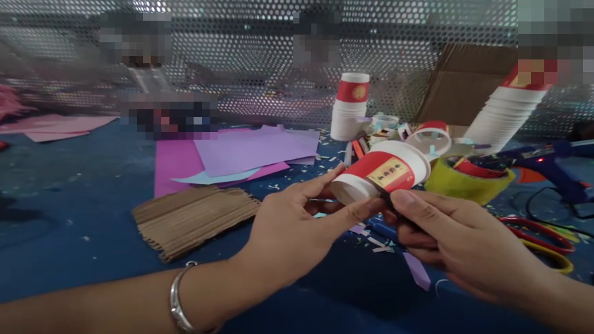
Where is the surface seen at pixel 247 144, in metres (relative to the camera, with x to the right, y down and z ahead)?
(-0.103, -0.062, 0.500)

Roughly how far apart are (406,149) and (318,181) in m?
0.091

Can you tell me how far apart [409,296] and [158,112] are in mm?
621

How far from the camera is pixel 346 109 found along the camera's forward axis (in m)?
0.469

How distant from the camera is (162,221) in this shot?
275 millimetres

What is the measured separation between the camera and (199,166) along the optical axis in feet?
1.343

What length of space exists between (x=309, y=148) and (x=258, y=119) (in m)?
0.257

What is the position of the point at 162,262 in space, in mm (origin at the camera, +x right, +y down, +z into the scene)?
(-136, 129, 219)

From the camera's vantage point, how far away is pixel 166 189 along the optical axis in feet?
1.148

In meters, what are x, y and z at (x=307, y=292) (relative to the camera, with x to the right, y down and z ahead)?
(0.010, 0.154, 0.182)

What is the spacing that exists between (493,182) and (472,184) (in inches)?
1.09

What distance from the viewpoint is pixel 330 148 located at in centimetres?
47.6

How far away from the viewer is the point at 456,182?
282 millimetres

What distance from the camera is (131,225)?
27.4 centimetres

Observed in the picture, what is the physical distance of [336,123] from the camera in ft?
1.648

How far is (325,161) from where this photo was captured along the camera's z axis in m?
0.424
